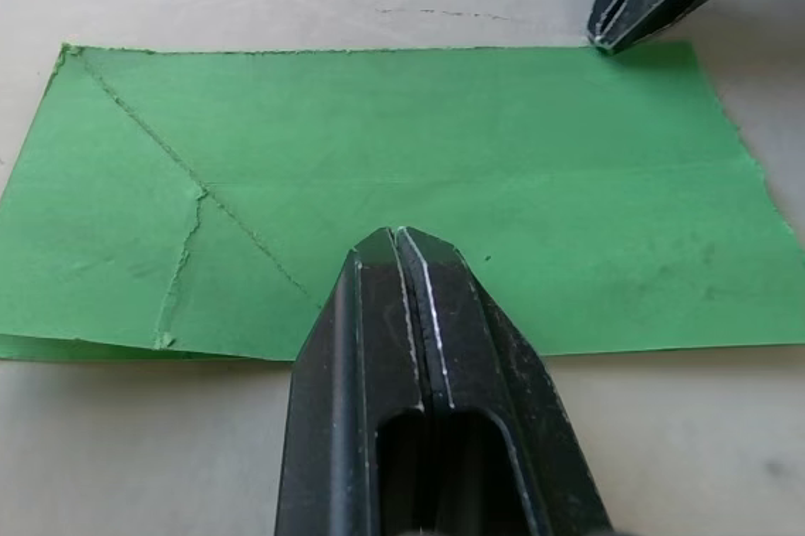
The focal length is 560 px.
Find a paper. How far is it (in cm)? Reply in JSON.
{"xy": [190, 194], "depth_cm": 10.6}
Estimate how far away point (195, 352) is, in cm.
9.0
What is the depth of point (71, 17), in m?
0.14
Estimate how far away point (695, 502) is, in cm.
8.3
